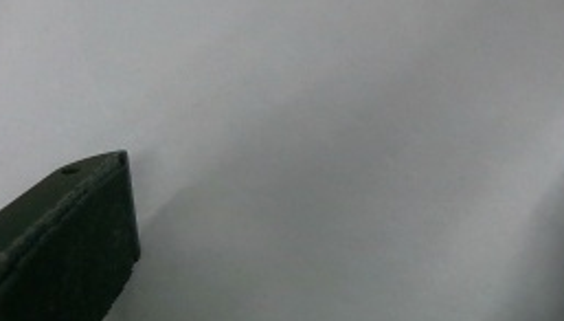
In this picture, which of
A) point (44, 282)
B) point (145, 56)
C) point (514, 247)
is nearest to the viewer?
point (44, 282)

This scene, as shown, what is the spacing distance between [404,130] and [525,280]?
1.58 inches

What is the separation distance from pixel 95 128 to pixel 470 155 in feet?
0.282

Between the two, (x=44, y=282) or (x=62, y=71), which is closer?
(x=44, y=282)

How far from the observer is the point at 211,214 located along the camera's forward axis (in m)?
0.104

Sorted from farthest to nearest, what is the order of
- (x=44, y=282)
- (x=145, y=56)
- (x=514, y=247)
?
(x=145, y=56) > (x=514, y=247) > (x=44, y=282)

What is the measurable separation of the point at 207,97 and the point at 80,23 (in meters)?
0.041

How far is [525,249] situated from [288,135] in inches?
2.22

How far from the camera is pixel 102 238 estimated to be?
3.07 inches

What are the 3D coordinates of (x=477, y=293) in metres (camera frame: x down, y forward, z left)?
(0.027, 0.093, -0.039)

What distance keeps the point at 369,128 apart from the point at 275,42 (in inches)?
1.29

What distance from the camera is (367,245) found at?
3.89 inches

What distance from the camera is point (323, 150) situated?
0.107 meters

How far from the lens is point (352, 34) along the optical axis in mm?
118

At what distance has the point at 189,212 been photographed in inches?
4.12

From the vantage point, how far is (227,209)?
104 mm

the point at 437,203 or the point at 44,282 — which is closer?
the point at 44,282

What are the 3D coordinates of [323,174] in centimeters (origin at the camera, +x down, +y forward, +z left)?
(0.3, 10.5, -0.9)

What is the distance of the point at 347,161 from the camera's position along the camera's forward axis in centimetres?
10.6

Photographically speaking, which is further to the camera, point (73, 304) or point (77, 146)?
point (77, 146)

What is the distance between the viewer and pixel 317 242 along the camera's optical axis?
0.100 m

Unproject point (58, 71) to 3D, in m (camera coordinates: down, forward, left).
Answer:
(-0.022, 0.121, 0.054)
